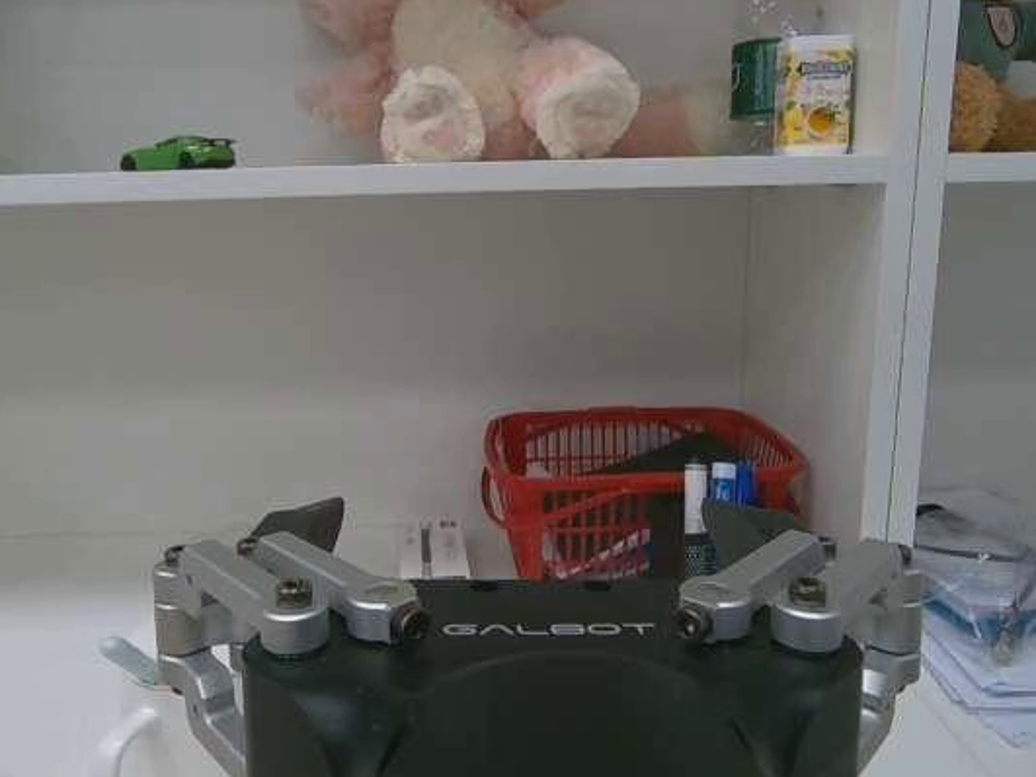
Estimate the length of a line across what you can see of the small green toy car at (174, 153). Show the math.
Real size ≈ 7.8 cm
Edge pixels: (123, 156), (232, 150)
Size in the image = √((232 - 123)² + (156 - 150)²) = 109 px
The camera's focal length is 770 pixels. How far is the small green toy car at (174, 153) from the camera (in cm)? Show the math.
Depth = focal length · real size / size in the image = 770 · 7.8 / 109 = 55.1 cm
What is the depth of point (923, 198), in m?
0.484
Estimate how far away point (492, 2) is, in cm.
58.5
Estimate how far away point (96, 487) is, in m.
0.755
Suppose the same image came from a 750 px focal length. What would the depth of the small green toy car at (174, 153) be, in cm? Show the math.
Depth = focal length · real size / size in the image = 750 · 7.8 / 109 = 53.7 cm
